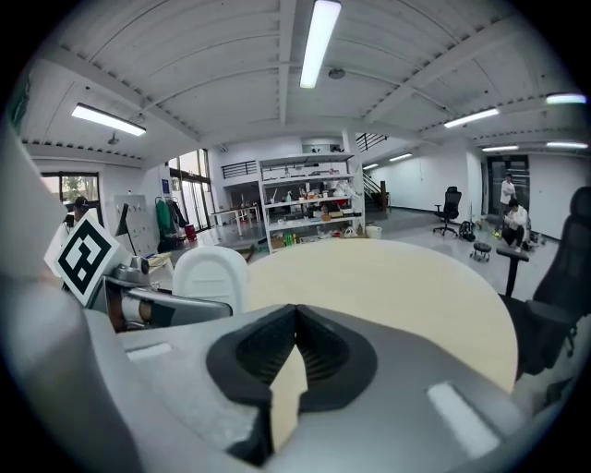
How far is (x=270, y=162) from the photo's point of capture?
7.734 ft

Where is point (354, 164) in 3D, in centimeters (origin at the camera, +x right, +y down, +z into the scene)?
(118.9, -151.8, 263.9)

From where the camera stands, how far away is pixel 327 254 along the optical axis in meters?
0.705

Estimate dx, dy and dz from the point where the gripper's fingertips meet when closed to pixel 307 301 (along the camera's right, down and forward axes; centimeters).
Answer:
(3.7, 14.1, 28.4)

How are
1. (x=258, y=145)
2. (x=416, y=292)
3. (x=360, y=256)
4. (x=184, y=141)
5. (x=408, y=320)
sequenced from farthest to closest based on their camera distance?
1. (x=258, y=145)
2. (x=184, y=141)
3. (x=360, y=256)
4. (x=416, y=292)
5. (x=408, y=320)

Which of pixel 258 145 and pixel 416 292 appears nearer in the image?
pixel 416 292

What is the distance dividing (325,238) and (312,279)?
7.417ft

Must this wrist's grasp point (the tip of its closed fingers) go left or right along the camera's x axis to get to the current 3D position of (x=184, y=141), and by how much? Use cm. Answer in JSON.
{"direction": "left", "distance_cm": 250.7}

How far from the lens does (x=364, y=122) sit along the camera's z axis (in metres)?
2.547

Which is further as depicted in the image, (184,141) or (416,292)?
(184,141)

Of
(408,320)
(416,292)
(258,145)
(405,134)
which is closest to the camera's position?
(408,320)

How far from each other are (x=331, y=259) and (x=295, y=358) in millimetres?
478

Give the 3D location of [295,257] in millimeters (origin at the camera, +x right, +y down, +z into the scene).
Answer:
(-11, 109, 720)

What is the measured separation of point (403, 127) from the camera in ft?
8.574

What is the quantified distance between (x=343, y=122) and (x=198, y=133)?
10.539ft

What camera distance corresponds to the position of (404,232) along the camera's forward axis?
3.071 m

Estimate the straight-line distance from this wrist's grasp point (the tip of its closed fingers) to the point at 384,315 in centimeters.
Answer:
31.8

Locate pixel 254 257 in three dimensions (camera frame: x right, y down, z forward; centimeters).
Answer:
(-89.8, 43.0, 277.1)

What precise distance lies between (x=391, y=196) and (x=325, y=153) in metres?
4.382

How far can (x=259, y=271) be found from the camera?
606mm

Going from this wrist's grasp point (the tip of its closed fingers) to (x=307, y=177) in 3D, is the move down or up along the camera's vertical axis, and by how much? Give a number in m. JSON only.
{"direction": "up", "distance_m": 1.089}

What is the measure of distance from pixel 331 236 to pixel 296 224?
0.792 meters

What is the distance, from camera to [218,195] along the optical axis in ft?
16.962

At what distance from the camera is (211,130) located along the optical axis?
2.270 metres

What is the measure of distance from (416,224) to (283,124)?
176.17 inches

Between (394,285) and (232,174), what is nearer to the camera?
(394,285)

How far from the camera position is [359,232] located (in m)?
2.718
